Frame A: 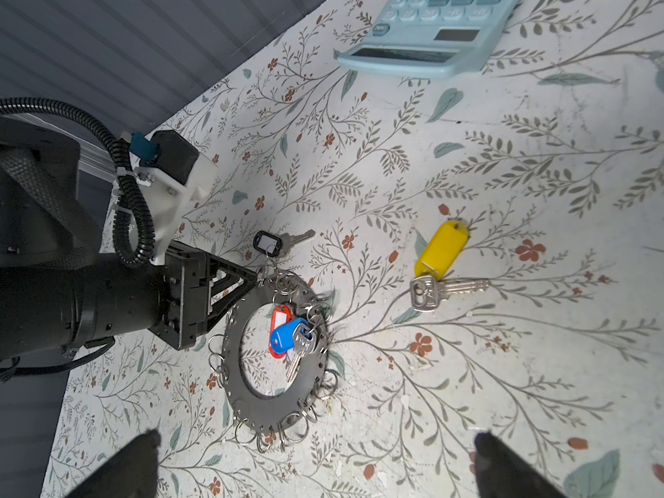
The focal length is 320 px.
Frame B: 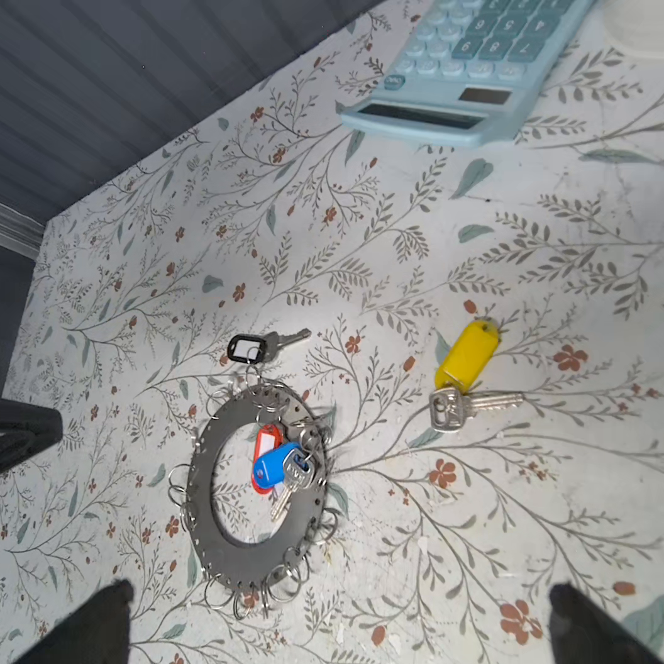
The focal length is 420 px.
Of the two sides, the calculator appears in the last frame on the right.
